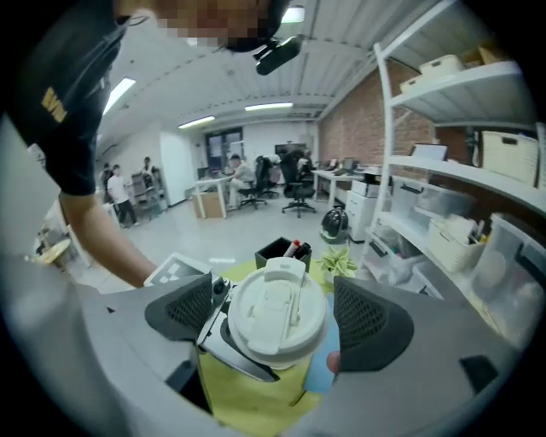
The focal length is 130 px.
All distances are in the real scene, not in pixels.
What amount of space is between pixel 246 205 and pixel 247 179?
0.705 m

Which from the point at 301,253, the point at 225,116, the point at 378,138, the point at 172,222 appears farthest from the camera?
the point at 225,116

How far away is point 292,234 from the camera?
1819 mm

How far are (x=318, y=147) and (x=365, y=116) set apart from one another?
2955mm

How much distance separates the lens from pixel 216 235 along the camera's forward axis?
1.872 meters

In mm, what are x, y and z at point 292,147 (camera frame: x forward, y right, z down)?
(4519, 729, -2594)

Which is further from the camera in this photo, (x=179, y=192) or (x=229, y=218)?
(x=179, y=192)

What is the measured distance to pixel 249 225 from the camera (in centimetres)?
213.9

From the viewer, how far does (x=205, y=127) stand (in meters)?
4.221

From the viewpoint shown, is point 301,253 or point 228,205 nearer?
point 301,253

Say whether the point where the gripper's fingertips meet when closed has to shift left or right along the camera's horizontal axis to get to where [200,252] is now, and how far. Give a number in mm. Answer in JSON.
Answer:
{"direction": "left", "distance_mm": 929}

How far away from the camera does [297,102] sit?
2837mm

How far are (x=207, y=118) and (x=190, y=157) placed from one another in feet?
6.310

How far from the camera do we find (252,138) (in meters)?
4.587

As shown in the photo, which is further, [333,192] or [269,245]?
[333,192]

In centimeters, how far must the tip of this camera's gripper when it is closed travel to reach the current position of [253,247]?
153.0

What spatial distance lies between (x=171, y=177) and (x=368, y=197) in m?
4.915

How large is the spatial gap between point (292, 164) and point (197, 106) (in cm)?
326.1

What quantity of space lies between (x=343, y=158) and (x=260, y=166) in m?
1.892

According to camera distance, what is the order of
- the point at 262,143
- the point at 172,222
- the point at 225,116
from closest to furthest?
the point at 172,222 → the point at 225,116 → the point at 262,143

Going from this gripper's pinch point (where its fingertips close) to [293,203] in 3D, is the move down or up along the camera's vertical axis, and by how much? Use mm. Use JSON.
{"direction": "up", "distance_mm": 303}

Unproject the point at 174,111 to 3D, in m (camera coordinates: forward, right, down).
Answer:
(2.541, -2.831, -3.004)

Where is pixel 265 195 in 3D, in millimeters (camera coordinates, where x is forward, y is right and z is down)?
(3971, -223, -646)

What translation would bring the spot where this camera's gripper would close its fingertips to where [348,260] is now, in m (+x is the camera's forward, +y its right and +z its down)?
(0.176, 0.193, 0.058)

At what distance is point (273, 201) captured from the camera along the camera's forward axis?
132.20 inches

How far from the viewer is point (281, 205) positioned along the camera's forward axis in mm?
3005

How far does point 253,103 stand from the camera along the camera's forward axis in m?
2.912
